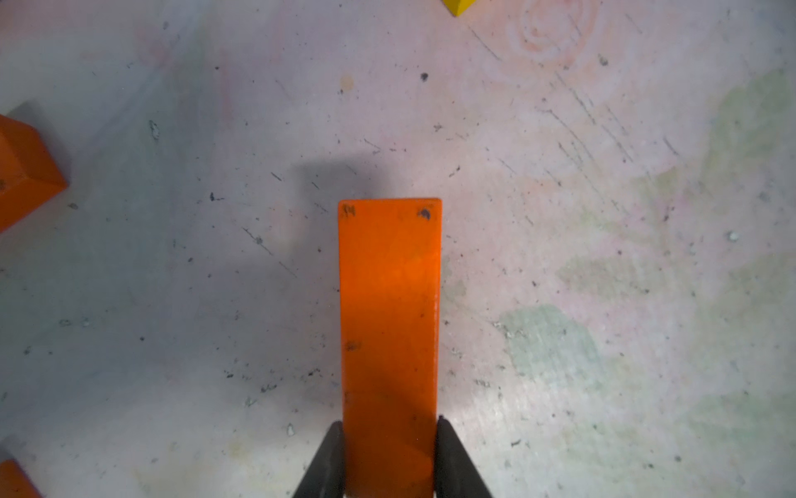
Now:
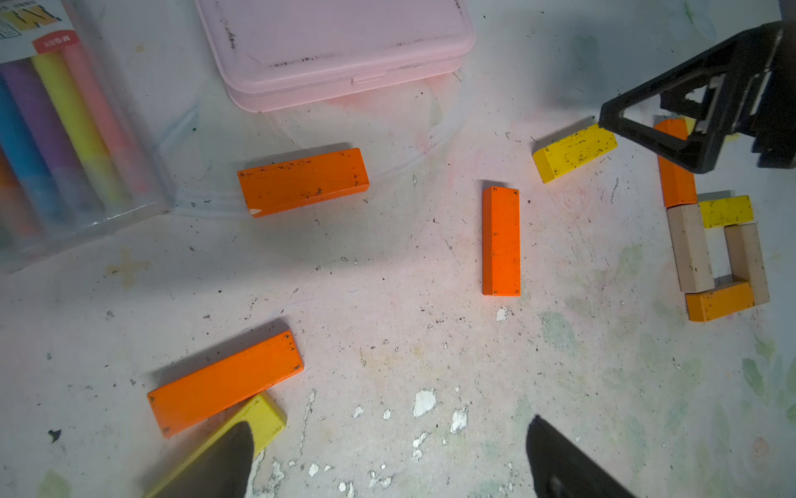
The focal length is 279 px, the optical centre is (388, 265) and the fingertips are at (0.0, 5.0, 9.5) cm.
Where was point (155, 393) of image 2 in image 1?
out of view
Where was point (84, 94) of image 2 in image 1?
out of view
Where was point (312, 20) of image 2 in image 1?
out of view
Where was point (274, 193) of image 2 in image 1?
out of view
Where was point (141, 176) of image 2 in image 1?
out of view
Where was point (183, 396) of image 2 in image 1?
out of view
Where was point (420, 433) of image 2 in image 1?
out of view
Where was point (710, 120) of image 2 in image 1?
out of view
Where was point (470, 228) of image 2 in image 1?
[291, 188]
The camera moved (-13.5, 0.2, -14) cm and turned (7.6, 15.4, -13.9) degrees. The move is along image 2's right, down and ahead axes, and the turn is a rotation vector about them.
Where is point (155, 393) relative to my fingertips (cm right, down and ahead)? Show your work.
Match in image 1: out of view, so can't triangulate
Depth by eye ≈ 17.2 cm
Right of the camera ≈ -14.4 cm
Down from the camera ≈ 7.3 cm
Offset = (right, down, depth) - fingertips = (-14.4, 7.3, 17.2) - (0.0, 5.0, 9.5) = (-14.4, 2.3, 7.7) cm
Would the fingertips close on that exact spot? no
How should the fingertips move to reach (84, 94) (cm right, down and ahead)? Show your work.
Match in image 1: out of view, so can't triangulate
Depth by eye ≈ 17.0 cm
Right of the camera ≈ -18.5 cm
Down from the camera ≈ -9.9 cm
Offset = (right, down, depth) - fingertips = (-18.5, -9.9, 17.0) - (0.0, 5.0, 9.5) = (-18.5, -14.9, 7.5) cm
Would the fingertips close on that exact spot? no
